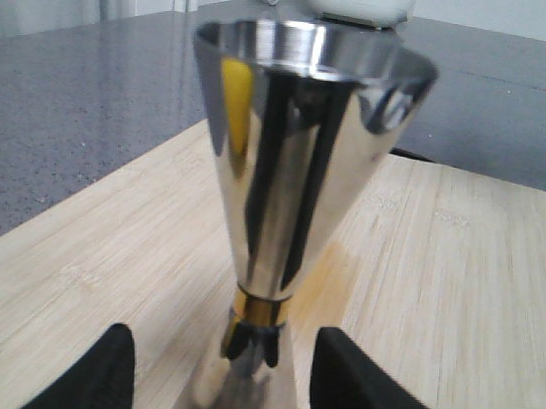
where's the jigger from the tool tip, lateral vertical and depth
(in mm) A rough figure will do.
right by 13 mm, up by 62 mm, back by 18 mm
